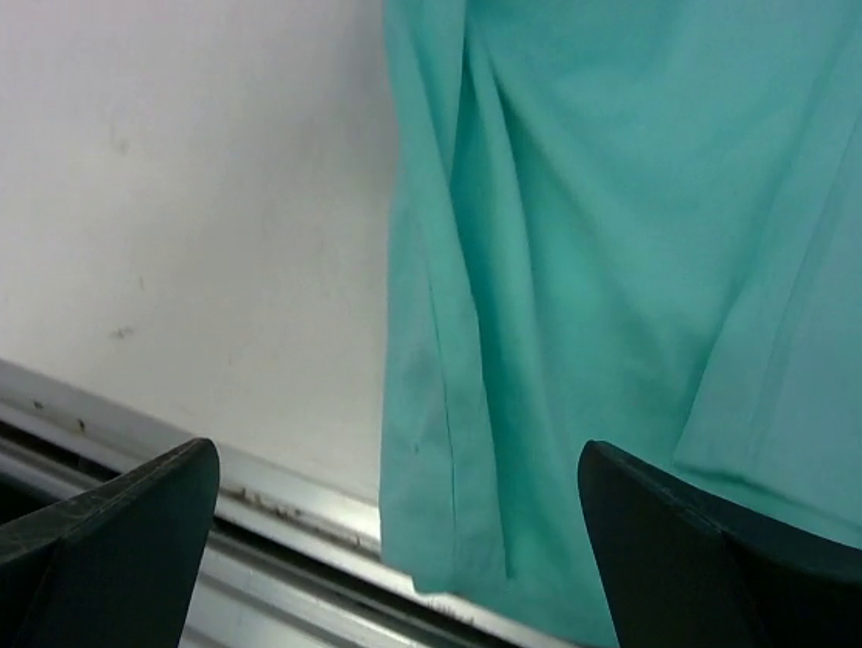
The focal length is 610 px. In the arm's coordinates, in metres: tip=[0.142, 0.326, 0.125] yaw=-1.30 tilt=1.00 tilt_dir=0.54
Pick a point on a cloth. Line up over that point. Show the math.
Cloth: at (626, 173)
Spot straight below the gripper: (487, 434)
Gap right in the picture ≈ 0.055 m
Gap up in the picture ≈ 0.104 m
Picture right, in the arm's axes = (cos(yaw), sin(yaw)) = (cos(-1.30), sin(-1.30)) = (0.267, -0.964)
Picture up, in the arm's axes = (-sin(yaw), cos(yaw)) = (0.964, 0.267)
Move = gap right × picture right + gap up × picture up = 0.055 × (0.267, -0.964) + 0.104 × (0.964, 0.267) = (0.115, -0.025) m
New position = tip + move = (0.142, 0.326) + (0.115, -0.025) = (0.257, 0.301) m
Distance to move = √(0.115² + (-0.025)²) = 0.118 m
Already lined up (within 0.02 m)? 0.118 ≥ 0.02, so no
